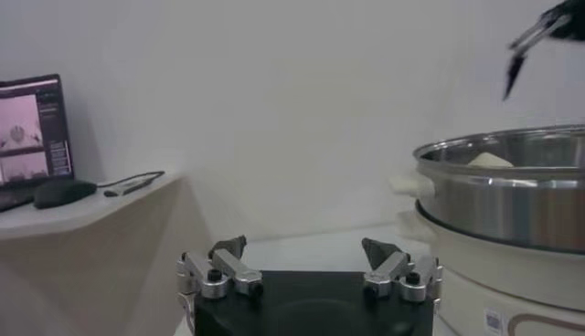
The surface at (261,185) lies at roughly 0.74 m from the camera.
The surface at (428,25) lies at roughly 0.66 m from the camera.
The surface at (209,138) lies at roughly 0.72 m from the camera.
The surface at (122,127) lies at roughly 0.73 m from the camera.
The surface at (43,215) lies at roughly 0.45 m from the camera.
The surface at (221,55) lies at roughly 0.69 m from the camera.
